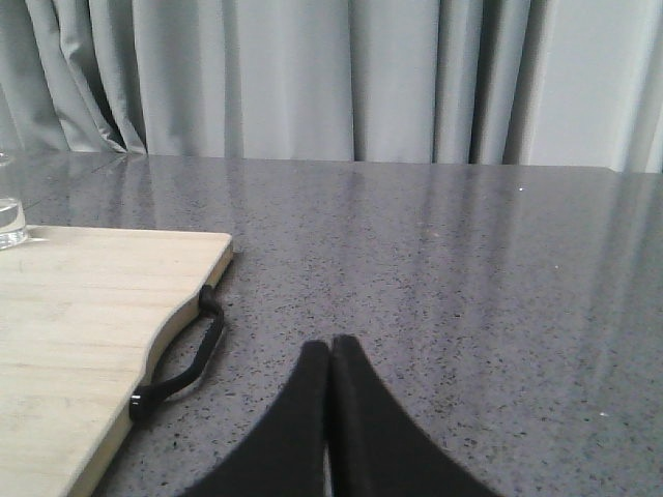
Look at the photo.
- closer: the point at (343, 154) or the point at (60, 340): The point at (60, 340)
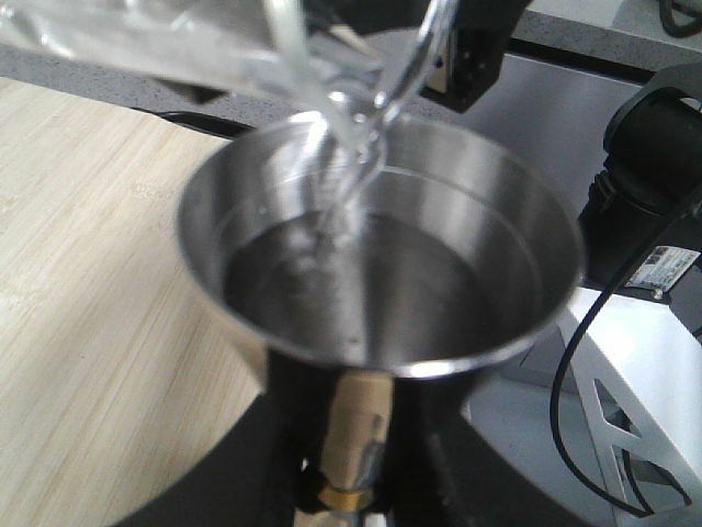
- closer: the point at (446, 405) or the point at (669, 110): The point at (446, 405)
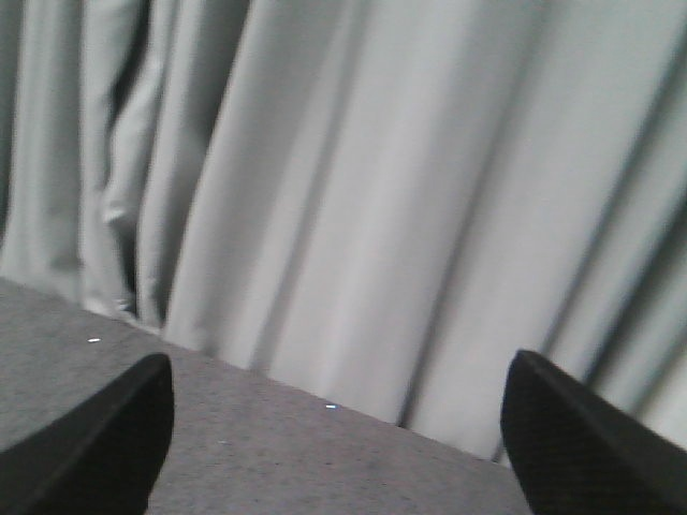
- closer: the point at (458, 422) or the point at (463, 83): The point at (463, 83)
